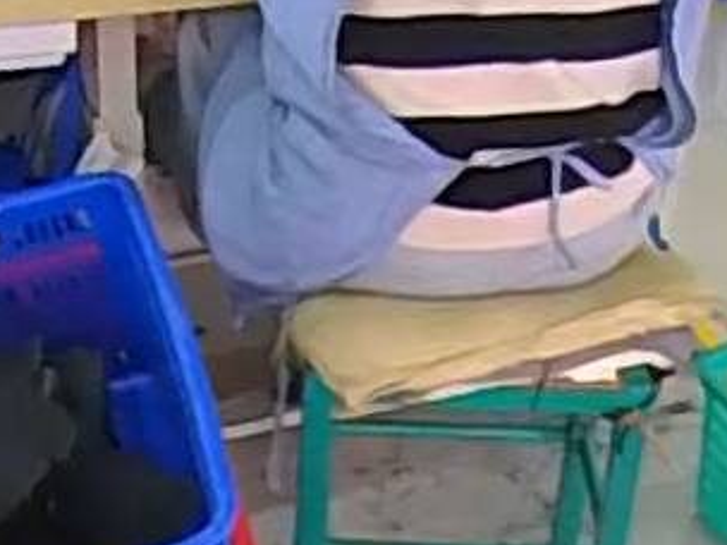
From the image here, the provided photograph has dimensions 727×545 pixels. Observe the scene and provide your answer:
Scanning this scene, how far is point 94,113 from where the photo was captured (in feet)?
6.222

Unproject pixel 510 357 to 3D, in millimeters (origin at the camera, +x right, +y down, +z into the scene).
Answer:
(140, 81, 1504)

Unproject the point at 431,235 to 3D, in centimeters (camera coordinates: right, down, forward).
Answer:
(6.5, -3.5, 150.9)

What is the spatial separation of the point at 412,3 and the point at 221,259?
352 millimetres

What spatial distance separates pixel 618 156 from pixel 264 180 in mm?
347

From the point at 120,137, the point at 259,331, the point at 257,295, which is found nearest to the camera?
the point at 257,295

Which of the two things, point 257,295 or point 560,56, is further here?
point 257,295

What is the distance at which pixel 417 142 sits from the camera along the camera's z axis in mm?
1465

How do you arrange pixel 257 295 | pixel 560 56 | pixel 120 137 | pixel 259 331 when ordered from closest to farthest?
pixel 560 56 → pixel 257 295 → pixel 120 137 → pixel 259 331

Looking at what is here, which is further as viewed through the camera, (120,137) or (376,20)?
(120,137)

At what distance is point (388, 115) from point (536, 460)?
0.866 metres

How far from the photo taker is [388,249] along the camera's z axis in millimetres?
1519

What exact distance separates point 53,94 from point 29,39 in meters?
0.254

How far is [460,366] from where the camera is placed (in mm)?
1489

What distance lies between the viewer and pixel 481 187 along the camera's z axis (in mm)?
1483

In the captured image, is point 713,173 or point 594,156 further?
point 713,173

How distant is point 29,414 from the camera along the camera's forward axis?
4.495 ft

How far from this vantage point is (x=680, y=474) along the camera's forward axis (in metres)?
2.326

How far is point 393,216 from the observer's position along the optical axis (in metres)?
1.498

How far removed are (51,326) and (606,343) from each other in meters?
0.602

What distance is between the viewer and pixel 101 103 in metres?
1.884

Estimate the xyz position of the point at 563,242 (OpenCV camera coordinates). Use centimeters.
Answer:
(19.4, -2.9, 153.2)

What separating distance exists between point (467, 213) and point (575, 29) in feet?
0.659
